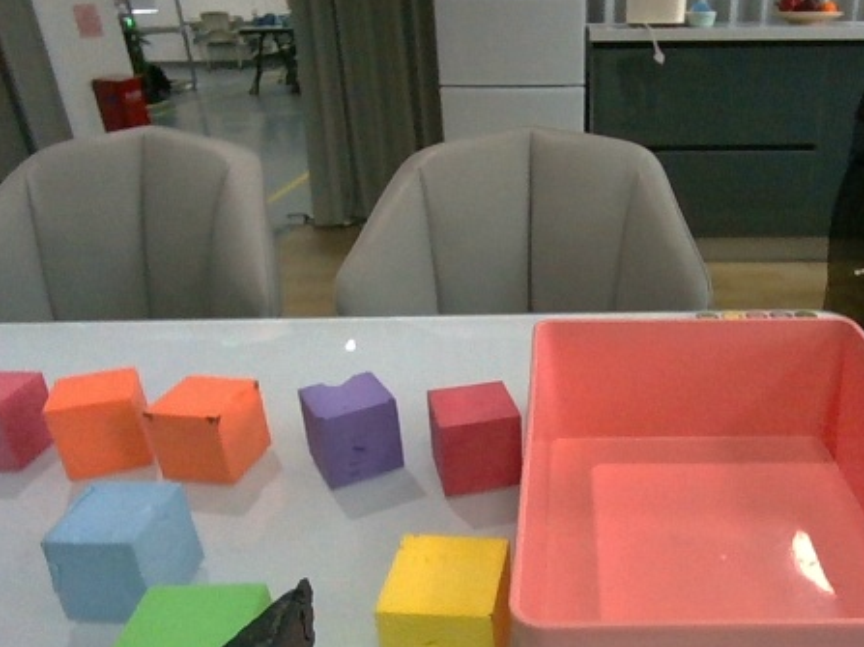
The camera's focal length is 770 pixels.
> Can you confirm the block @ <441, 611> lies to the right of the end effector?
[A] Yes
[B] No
B
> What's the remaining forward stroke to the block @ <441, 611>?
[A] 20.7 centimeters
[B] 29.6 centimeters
A
